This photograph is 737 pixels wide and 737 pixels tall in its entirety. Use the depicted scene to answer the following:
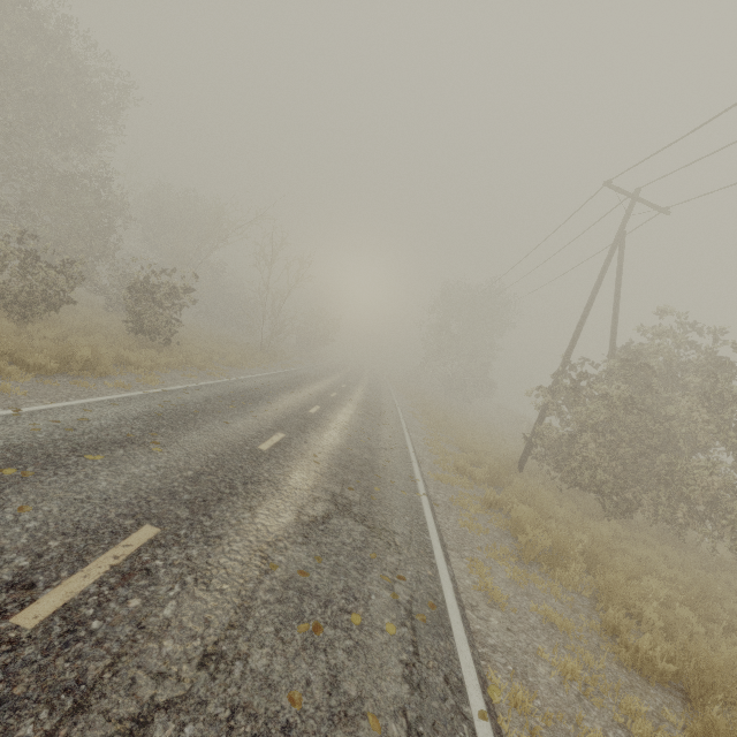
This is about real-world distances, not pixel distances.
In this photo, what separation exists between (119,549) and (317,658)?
7.09 ft

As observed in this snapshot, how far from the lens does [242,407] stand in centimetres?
1042

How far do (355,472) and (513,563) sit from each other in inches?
138

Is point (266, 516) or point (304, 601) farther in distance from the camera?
point (266, 516)

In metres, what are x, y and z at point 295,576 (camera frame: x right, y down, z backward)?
(-0.81, 2.31, -4.10)

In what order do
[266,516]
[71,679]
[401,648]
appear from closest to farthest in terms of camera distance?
[71,679]
[401,648]
[266,516]

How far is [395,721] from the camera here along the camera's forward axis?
288 centimetres

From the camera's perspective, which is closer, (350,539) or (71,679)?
(71,679)

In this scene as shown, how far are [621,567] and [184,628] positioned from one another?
8553 millimetres

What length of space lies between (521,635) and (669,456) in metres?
9.85

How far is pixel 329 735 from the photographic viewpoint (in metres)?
2.61

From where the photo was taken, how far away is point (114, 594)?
3092mm

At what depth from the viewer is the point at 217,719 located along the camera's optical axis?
2443mm

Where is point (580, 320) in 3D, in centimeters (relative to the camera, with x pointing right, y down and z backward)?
(850, -191, -1475)

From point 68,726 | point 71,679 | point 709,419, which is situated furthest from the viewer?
point 709,419

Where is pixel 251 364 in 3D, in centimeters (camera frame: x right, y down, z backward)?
(-668, -23, -2106)

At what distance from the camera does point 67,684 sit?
234 cm

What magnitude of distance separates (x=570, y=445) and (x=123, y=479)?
565 inches

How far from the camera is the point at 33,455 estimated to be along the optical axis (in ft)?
15.7

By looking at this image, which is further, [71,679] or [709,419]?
[709,419]

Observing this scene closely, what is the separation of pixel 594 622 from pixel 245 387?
11.6 meters

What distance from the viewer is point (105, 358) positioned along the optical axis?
10.2m

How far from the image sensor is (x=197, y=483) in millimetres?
5363
